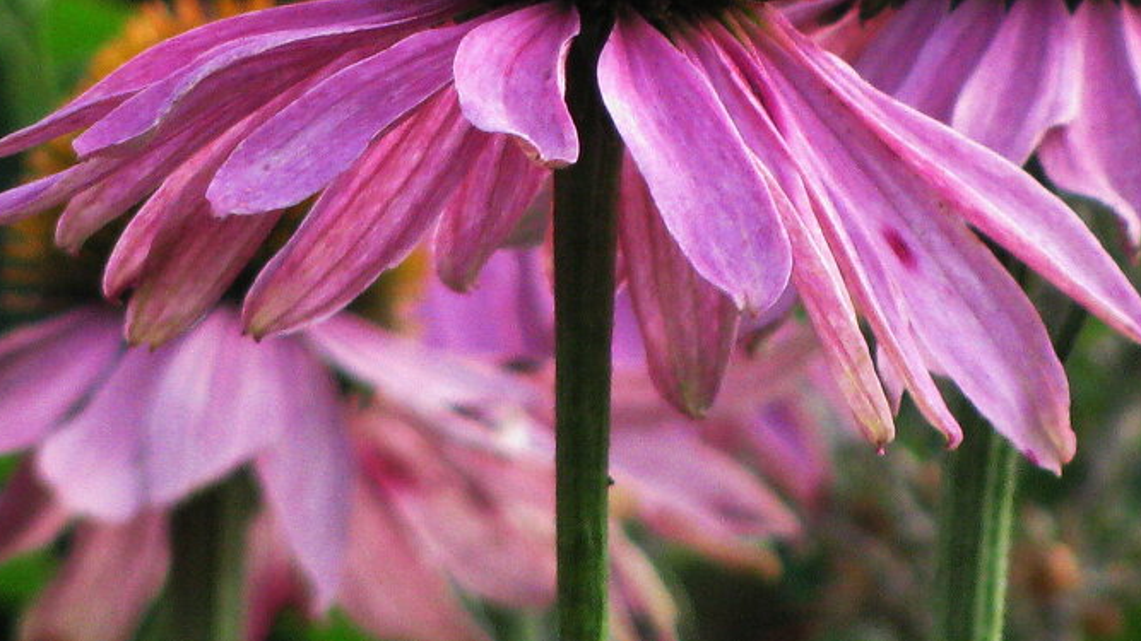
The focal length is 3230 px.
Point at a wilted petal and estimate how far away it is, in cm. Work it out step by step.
Location: (695, 164)
Opposite edges: (618, 23), (768, 303)
Apparent span = √((768 − 618)² + (303 − 23)²) = 318 px
Physical span ≈ 2.1 cm
Distance from the camera = focal length × physical span / apparent span = 3230 × 2.1 / 318 = 21.3 cm
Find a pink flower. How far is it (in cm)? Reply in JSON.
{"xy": [674, 45], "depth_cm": 23.7}
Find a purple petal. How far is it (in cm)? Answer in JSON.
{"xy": [216, 38], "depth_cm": 23.4}
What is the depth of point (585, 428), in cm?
21.6
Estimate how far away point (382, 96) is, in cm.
22.2
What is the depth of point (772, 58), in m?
0.243
